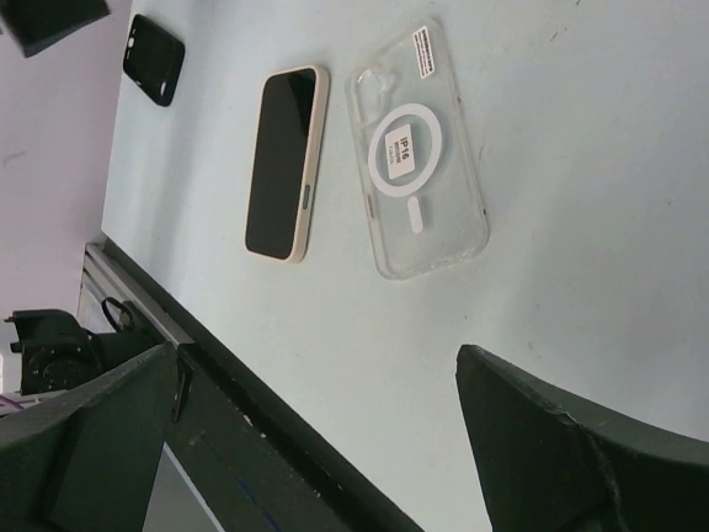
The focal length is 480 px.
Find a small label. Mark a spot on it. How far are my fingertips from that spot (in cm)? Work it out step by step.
Where the fingertips would meet: pixel (316, 353), depth ≈ 14.9 cm
Small label: pixel (401, 165), depth ≈ 29.6 cm
Ahead = object depth − fingertip depth = 29.6 − 14.9 = 14.7 cm
Right of the fingertips ≈ 5.1 cm
Down from the fingertips ≈ -9.9 cm
Total distance = √(ahead² + right² + down²) = √(14.7² + 5.1² + (-9.9)²) = 18.4 cm
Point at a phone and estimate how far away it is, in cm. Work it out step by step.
Pixel: (294, 92)
Opposite edges: (272, 257), (298, 68)
Apparent span = √((298 − 272)² + (257 − 68)²) = 191 px
Physical span ≈ 14.6 cm
Distance = focal length × physical span ÷ apparent span = 480 × 14.6 ÷ 191 = 36.7 cm
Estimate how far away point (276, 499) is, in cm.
40.0
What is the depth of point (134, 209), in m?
0.647
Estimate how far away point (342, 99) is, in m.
0.346
